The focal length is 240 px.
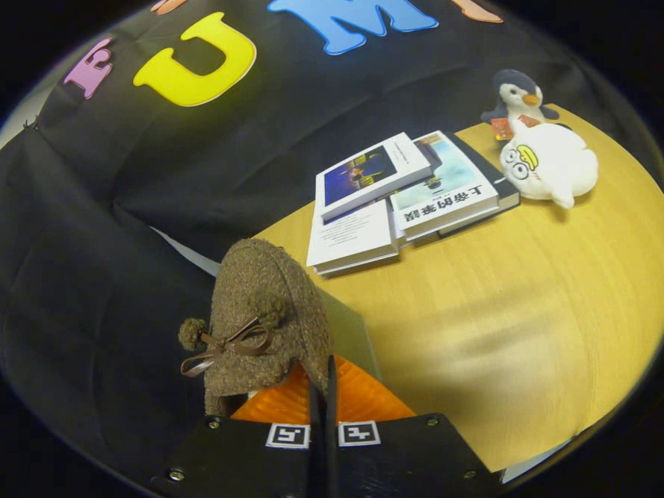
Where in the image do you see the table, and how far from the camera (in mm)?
[512,322], 249 mm

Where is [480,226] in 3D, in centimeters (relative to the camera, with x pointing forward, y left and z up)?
(35.3, -24.7, 4.6)

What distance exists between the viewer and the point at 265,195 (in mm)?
731

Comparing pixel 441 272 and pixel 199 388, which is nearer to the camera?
pixel 441 272

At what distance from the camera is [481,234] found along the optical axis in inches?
13.61

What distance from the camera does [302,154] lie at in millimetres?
630

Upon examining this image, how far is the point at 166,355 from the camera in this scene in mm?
619

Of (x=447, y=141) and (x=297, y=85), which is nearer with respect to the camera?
(x=447, y=141)

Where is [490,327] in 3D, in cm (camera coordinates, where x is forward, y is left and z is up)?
(26.5, -21.6, -11.7)

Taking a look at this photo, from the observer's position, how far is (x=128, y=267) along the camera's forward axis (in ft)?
2.070

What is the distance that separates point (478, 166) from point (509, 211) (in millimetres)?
114

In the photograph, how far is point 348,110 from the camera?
1.739 feet

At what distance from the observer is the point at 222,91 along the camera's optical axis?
1.478 feet

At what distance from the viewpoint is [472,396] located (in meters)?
0.222

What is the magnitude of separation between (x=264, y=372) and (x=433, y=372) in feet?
0.907

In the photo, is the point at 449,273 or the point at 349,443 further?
the point at 449,273

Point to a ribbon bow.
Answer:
(260, 322)

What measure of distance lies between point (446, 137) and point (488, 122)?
0.354ft

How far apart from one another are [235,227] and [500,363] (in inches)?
34.13
